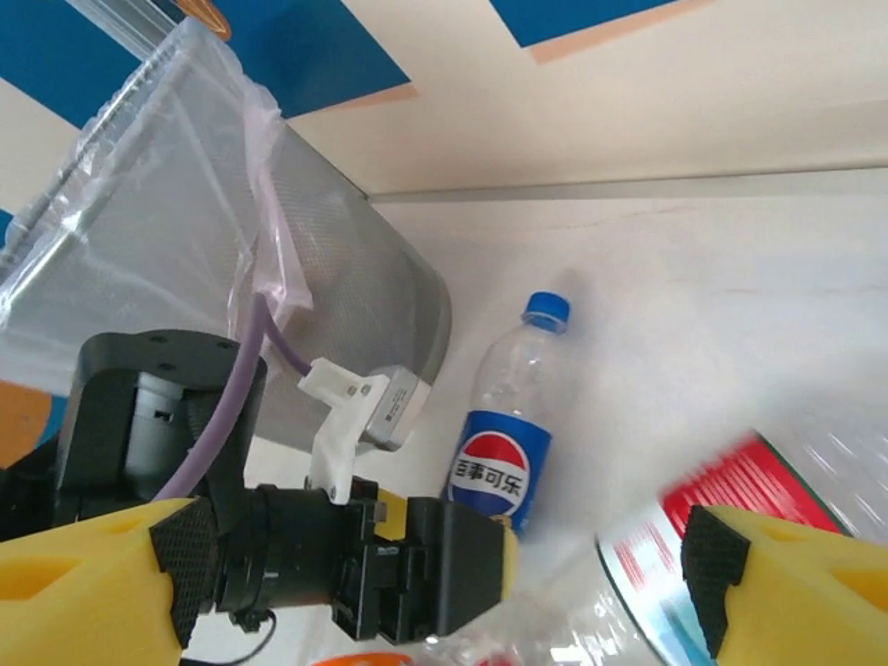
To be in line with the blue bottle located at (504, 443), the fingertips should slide 0.034 m right.
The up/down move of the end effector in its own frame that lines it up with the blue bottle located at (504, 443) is 0.133 m down.
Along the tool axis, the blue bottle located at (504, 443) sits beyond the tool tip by 0.193 m.
